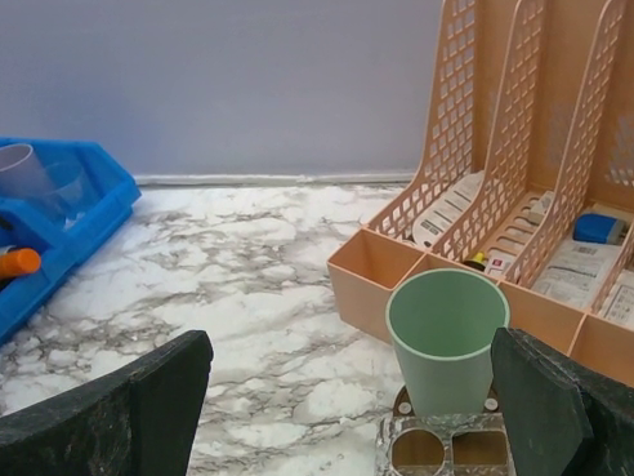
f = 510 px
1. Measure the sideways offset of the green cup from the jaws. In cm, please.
6.6 cm right
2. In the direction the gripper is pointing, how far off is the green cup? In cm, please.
approx. 15.8 cm
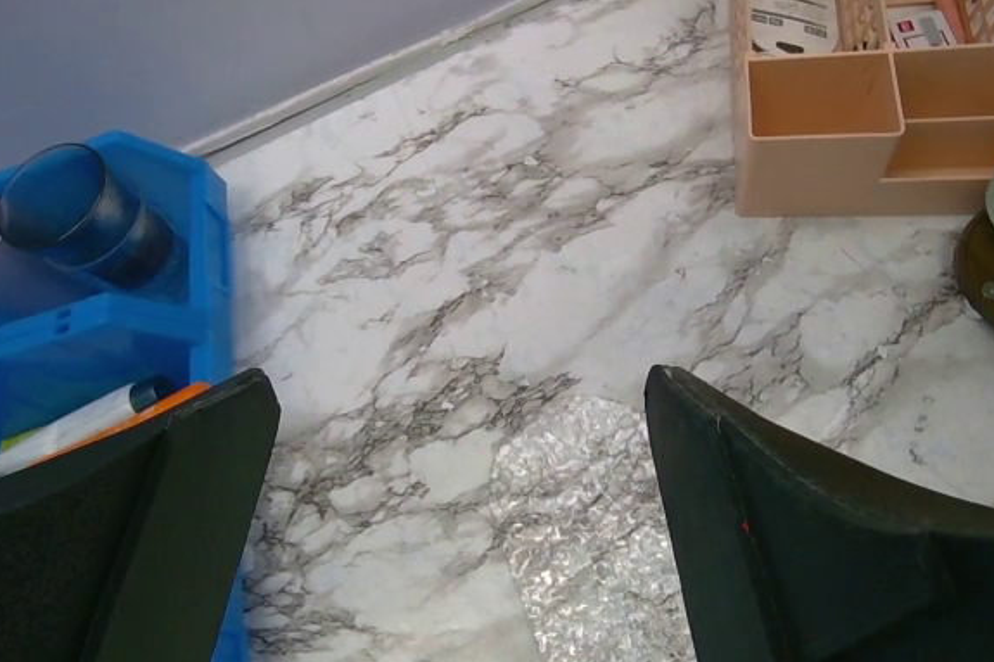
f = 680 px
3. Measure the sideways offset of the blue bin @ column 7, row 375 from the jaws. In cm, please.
31.6 cm left
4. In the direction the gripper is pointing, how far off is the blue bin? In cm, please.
approx. 17.0 cm
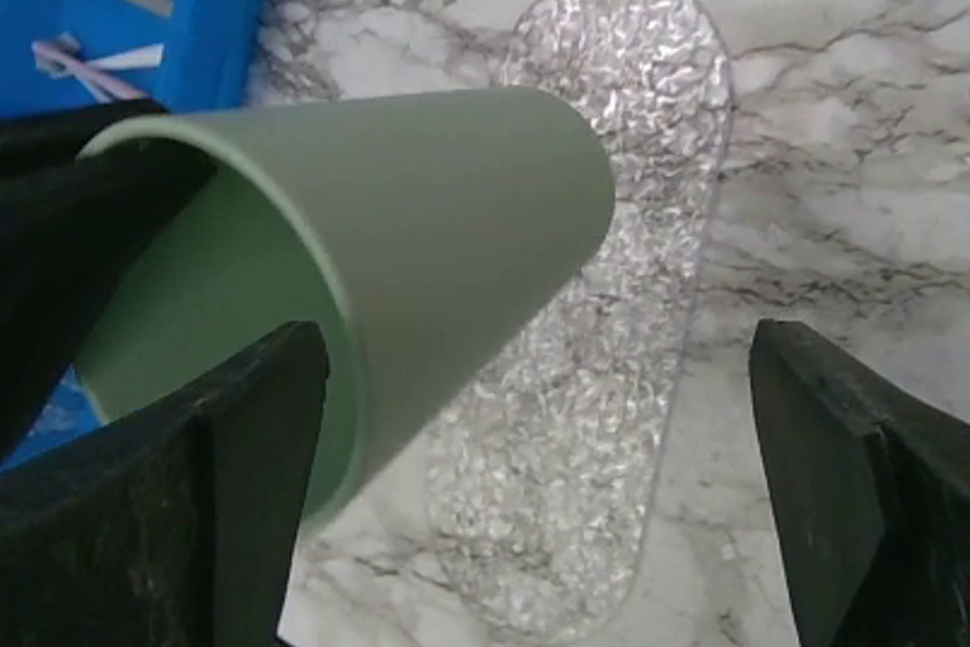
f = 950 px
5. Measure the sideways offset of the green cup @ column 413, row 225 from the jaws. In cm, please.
2.5 cm left
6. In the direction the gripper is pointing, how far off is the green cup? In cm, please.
approx. 3.6 cm
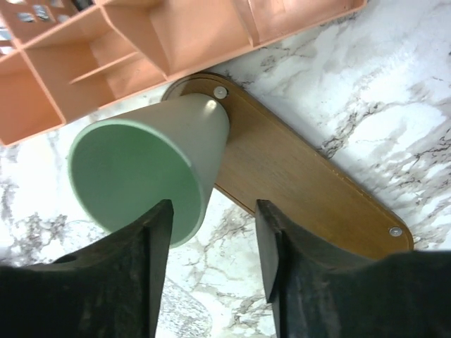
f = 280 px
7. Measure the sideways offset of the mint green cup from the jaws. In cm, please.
6.1 cm left
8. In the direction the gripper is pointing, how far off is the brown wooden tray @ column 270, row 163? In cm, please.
approx. 9.8 cm
